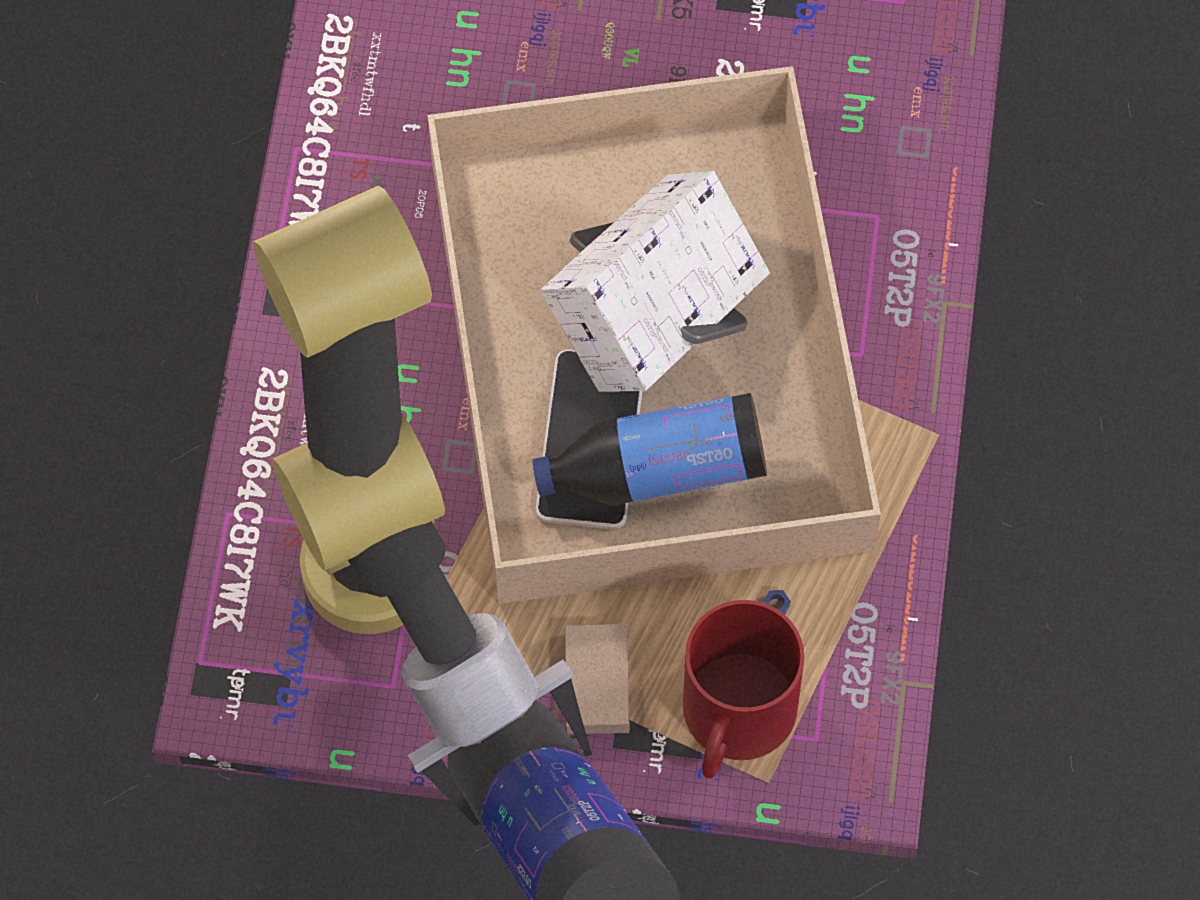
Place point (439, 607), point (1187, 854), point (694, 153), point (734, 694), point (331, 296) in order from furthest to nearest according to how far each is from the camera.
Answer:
1. point (1187, 854)
2. point (694, 153)
3. point (734, 694)
4. point (439, 607)
5. point (331, 296)

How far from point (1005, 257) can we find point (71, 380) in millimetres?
937

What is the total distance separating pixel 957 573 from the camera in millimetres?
3653

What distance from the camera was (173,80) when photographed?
387.4 centimetres

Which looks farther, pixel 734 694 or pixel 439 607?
pixel 734 694

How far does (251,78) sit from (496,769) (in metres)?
1.411

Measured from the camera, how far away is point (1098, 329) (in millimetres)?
3757

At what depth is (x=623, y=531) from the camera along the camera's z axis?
118.01 inches

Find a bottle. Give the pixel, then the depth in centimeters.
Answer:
(659, 453), 293.9 centimeters

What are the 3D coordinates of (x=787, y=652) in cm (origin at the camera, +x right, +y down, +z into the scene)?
(14.4, 15.5, 289.9)

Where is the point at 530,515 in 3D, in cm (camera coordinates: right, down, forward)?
(-5.5, 5.2, 300.3)

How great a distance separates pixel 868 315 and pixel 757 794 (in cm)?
42.0

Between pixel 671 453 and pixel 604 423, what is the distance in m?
0.063

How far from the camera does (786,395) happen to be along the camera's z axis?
3.045 metres

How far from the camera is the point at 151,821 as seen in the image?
355.4 cm

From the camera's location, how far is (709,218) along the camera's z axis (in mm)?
3001

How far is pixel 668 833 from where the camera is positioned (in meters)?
3.548

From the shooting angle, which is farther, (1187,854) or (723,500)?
(1187,854)
